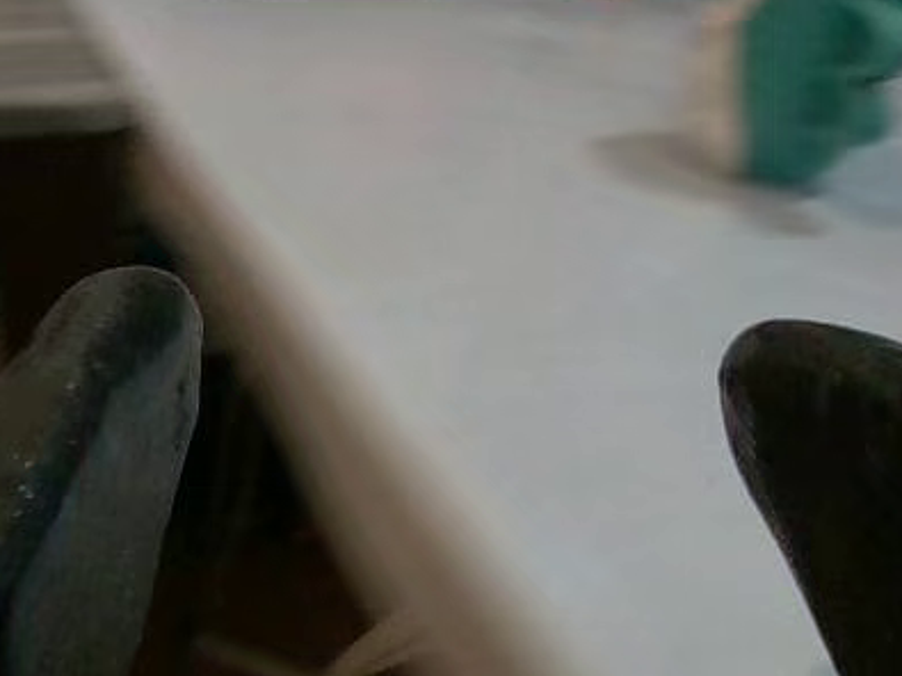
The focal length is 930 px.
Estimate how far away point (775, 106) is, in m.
0.362
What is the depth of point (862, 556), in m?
0.078
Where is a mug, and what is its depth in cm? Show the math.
Location: (811, 23)
Edges: (701, 35), (882, 82)
Apparent size = sqrt((882 - 701)**2 + (82 - 35)**2) = 187 px
True size ~ 7.2 cm
Depth = focal length * true size / apparent size = 930 * 7.2 / 187 = 35.8 cm
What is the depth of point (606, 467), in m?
0.218
